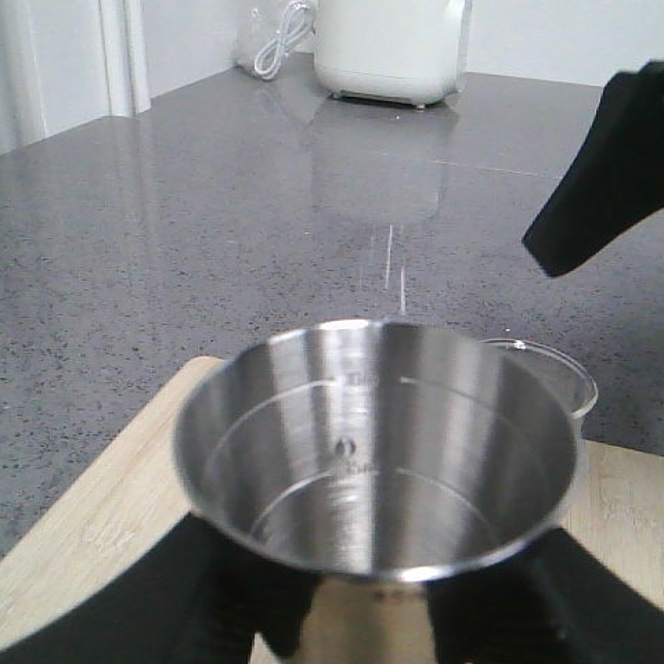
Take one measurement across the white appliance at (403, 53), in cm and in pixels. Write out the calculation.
Physical size: about 20.8 cm
Opposite edges: (314, 53), (465, 53)
Size in the image = 465 - 314 = 151 px
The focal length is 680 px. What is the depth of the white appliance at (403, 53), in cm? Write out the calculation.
Distance from the camera = focal length * physical size / size in the image = 680 * 20.8 / 151 = 93.7 cm
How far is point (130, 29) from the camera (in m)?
0.79
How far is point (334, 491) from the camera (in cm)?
10.5
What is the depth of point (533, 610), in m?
0.07
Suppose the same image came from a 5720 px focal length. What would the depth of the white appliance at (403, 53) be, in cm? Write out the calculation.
Distance from the camera = focal length * physical size / size in the image = 5720 * 20.8 / 151 = 787.9 cm
